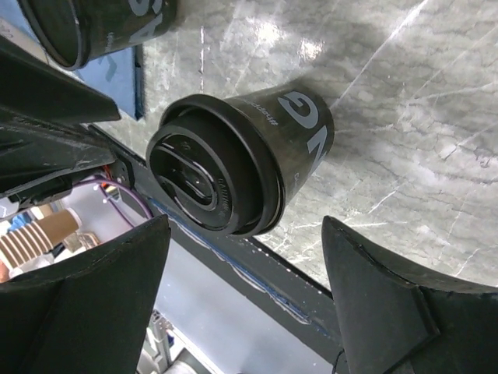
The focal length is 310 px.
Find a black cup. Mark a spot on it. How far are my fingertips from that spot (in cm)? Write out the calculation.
Where the fingertips would meet: at (244, 223), depth ~ 14.9 cm
Black cup: at (232, 159), depth ~ 15.0 cm
Forward = object depth - fingertip depth = 15.0 - 14.9 = 0.1 cm
Right of the fingertips ~ -0.6 cm
Down from the fingertips ~ -3.1 cm
Distance = sqrt(forward**2 + right**2 + down**2) = sqrt(0.1**2 + (-0.6)**2 + (-3.1)**2) = 3.2 cm
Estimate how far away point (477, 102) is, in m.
0.168
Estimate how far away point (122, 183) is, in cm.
51.1
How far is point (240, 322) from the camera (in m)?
0.499
